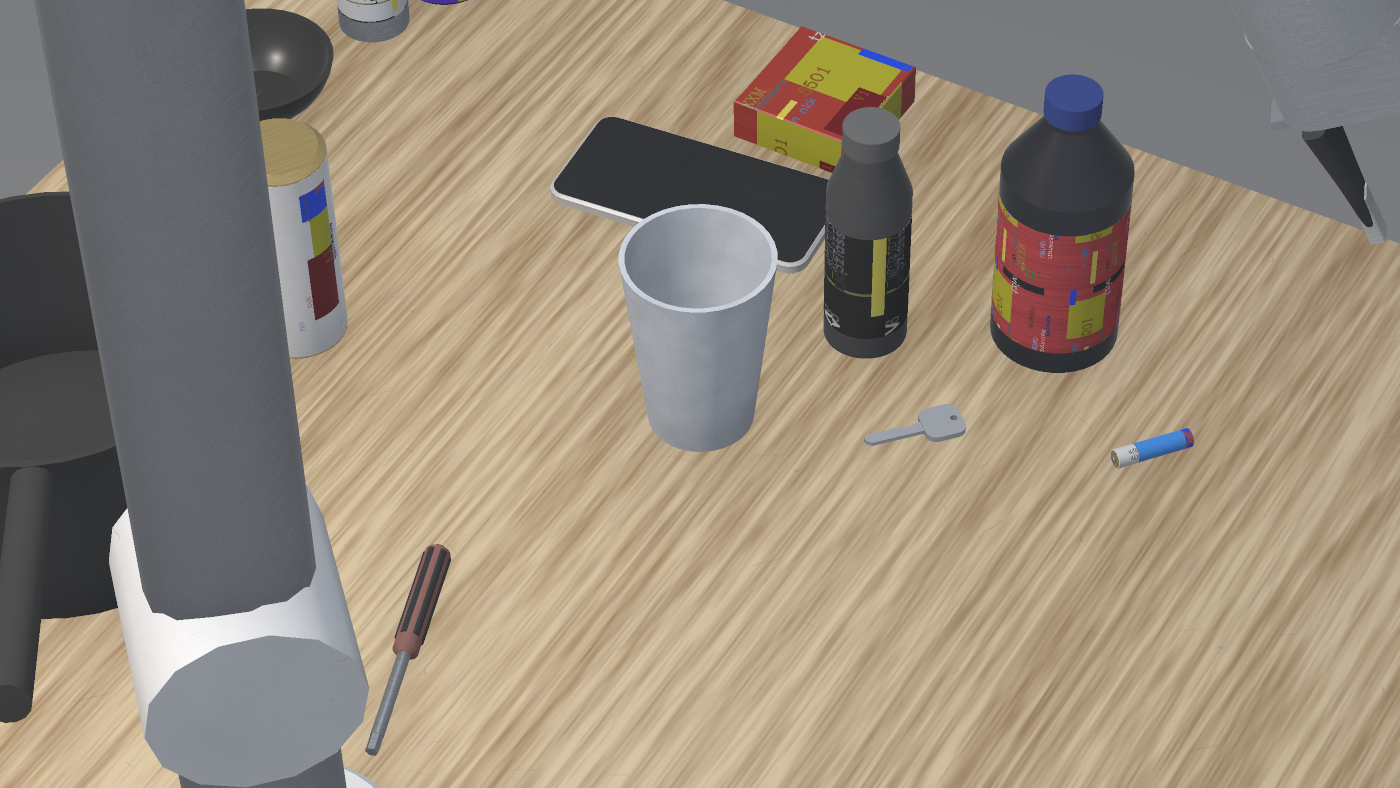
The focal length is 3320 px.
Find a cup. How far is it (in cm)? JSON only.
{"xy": [699, 345], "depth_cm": 169.2}
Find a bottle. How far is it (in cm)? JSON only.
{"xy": [1062, 234], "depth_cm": 172.7}
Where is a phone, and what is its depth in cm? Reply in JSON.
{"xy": [687, 172], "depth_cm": 190.6}
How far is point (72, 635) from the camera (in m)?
1.676
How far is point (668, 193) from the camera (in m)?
1.894
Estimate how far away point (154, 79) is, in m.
1.159
